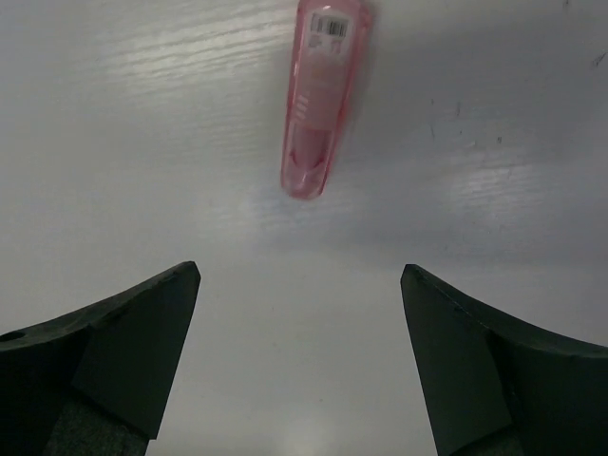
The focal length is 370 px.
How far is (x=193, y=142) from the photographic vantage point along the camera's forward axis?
0.580 feet

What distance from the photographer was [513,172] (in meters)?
0.164

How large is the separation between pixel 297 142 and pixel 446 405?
0.367ft

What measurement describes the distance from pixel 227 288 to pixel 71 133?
115 millimetres

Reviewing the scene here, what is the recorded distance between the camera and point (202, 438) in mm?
318

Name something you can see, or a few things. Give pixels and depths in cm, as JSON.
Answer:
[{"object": "counter", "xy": [142, 142], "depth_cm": 18.1}]

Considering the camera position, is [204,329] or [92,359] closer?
[92,359]

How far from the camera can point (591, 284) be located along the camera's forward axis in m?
0.188

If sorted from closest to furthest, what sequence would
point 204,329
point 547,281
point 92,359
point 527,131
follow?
point 92,359, point 527,131, point 547,281, point 204,329

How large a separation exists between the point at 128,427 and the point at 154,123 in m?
0.130

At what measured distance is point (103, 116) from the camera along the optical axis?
176mm

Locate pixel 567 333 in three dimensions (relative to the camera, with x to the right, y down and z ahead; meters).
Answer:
(0.143, 0.061, 0.207)

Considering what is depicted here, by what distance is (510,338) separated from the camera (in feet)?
0.247

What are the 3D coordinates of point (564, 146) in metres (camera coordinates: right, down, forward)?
(0.107, -0.033, 0.156)

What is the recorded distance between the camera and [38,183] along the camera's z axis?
0.202 meters

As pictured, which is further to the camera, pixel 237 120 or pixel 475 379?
pixel 237 120

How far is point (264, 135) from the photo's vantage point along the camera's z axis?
171 millimetres

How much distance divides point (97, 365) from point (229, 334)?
16.5cm
